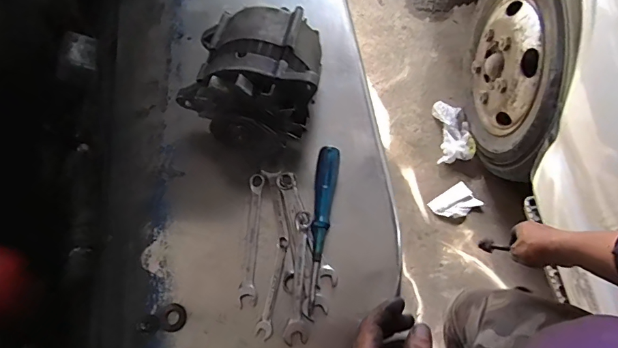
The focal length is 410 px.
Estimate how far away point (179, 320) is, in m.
0.451
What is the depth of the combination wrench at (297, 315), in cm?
46.1
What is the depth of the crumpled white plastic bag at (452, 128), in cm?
157.3
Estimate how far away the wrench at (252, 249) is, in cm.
48.4
